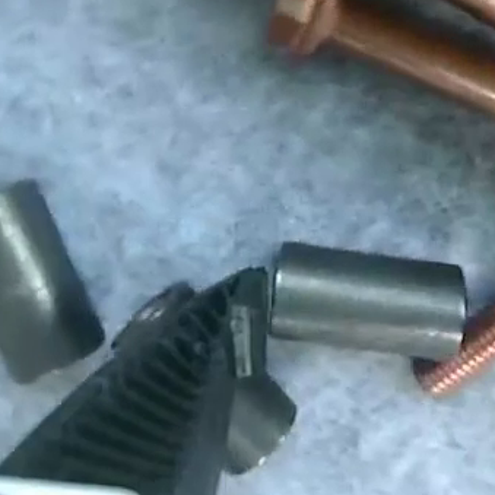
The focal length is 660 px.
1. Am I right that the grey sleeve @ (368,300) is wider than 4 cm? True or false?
False
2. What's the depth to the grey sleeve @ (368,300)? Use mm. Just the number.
110
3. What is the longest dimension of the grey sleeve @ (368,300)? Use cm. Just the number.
3.3
